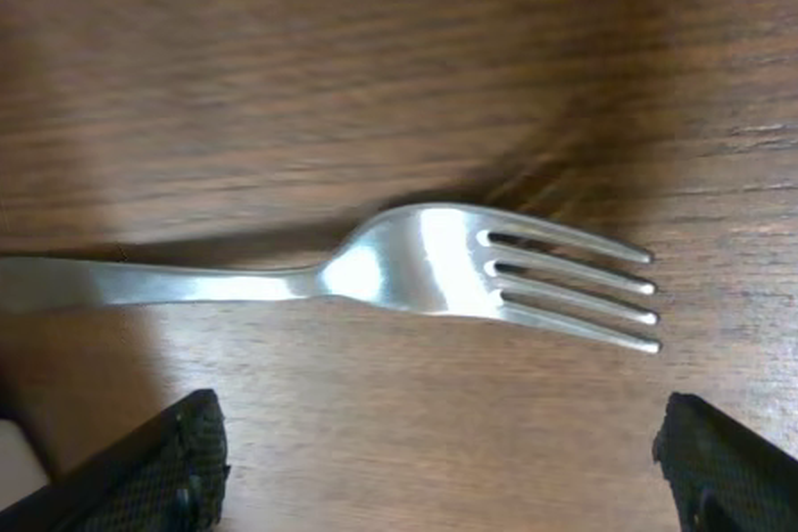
tool tip to the shiny handle at pixel 36,282 along axis	7.4 centimeters
jaw tip to the fork at pixel 440,257 distance	3.7 centimeters
the shiny handle at pixel 36,282 sideways distance from gripper	12.1 centimeters left
